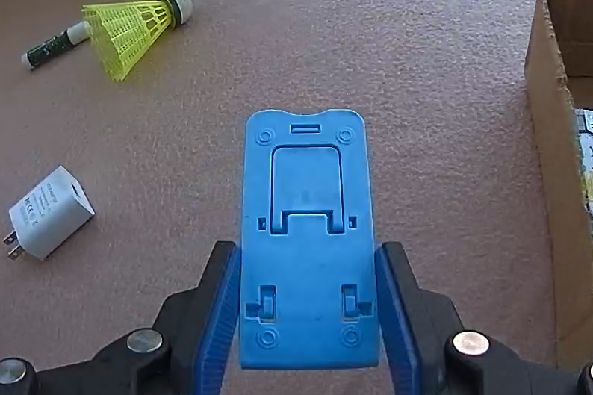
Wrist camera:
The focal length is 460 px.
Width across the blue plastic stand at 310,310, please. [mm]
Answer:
35 mm
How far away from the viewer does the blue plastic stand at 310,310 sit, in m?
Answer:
0.108 m
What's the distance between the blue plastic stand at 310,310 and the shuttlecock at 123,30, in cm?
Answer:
24.3 cm
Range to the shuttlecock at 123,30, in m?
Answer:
0.284 m
